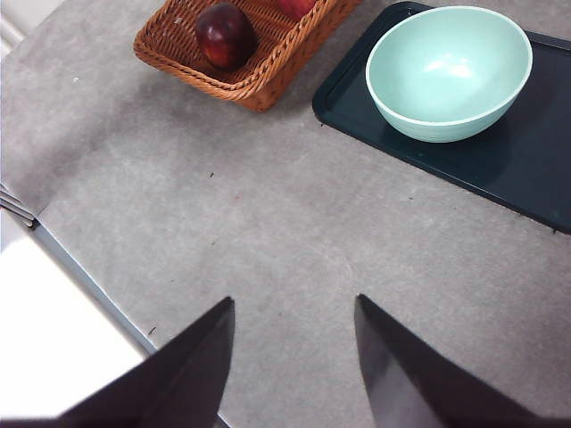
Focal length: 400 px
For alignment with the pale teal bowl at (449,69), would you move the gripper left or right? Answer: right
For alignment with the dark tray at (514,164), would you move the gripper left or right? Answer: right
In the wrist camera, up or down from the end effector centerline, how far is the pale teal bowl? Answer: 0.061 metres up
how far forward must the claw go to be level with the pale teal bowl Answer: 0.282 metres
